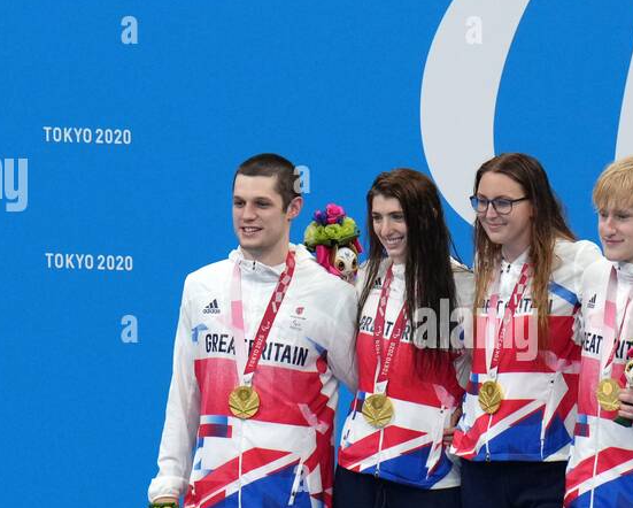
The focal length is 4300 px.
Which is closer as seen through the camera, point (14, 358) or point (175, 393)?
point (175, 393)

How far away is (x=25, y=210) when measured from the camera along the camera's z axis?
1455 centimetres

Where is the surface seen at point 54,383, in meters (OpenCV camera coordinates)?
(-0.88, 0.44, 14.54)

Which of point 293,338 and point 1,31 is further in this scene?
point 1,31

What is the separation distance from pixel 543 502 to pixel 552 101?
3.05 metres

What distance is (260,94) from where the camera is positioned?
46.3ft

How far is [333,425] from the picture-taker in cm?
1125

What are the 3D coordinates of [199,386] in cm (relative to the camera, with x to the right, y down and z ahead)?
(-31, 35, 1138)

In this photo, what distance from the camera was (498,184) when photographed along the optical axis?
10.8 metres

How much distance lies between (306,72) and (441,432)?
3314mm

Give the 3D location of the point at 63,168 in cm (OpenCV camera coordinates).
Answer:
(-85, -29, 1449)

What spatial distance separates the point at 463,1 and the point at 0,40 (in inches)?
71.1

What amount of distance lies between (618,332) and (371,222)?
0.93 meters

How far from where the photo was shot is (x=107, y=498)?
14.4 meters

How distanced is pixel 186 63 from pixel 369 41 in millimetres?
691

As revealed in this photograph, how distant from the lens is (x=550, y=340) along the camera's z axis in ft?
35.2

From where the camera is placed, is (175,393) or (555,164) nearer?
(175,393)

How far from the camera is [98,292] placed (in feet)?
47.4

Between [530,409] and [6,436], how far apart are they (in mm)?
4272

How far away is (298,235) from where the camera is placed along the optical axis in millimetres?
14208

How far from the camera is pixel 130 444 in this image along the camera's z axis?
1440 centimetres
